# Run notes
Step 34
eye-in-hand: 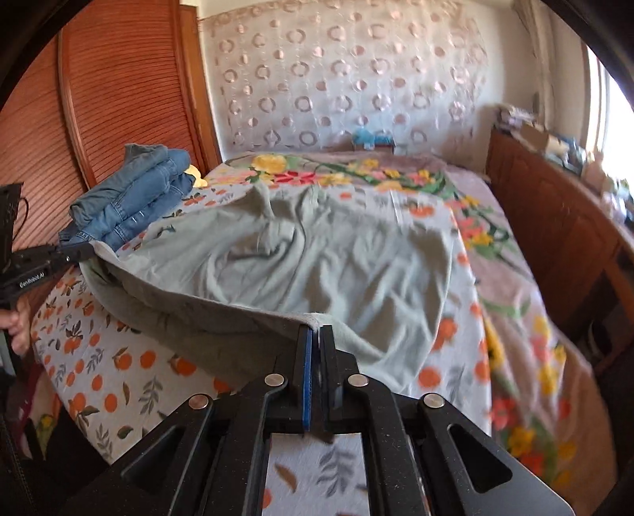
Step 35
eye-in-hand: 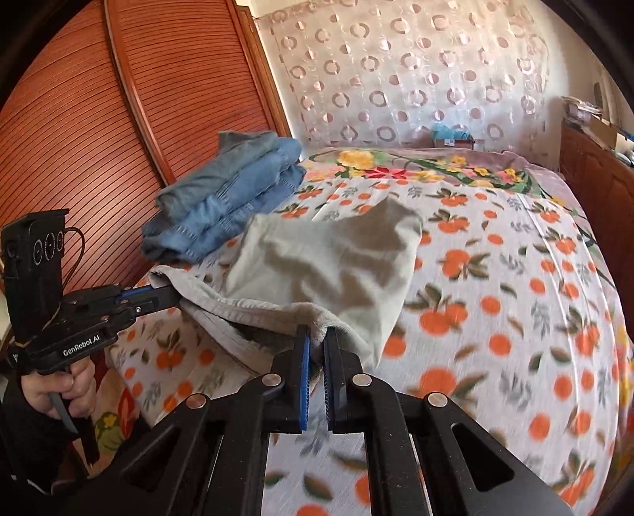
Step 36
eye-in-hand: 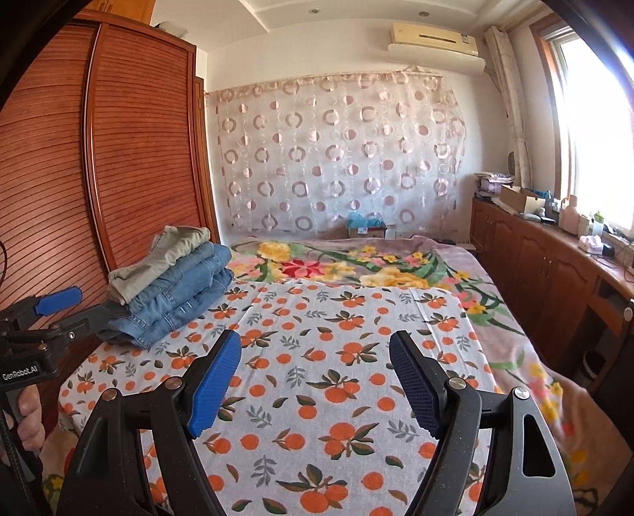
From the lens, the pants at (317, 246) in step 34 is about 242 mm away.
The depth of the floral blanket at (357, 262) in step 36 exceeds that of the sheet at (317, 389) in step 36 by 953 mm.
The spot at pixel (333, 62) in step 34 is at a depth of 1404 mm.
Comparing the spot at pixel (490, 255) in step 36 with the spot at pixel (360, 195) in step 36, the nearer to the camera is the spot at pixel (490, 255) in step 36.
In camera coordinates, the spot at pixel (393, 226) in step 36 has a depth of 2115 mm.
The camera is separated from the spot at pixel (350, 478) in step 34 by 98 mm.
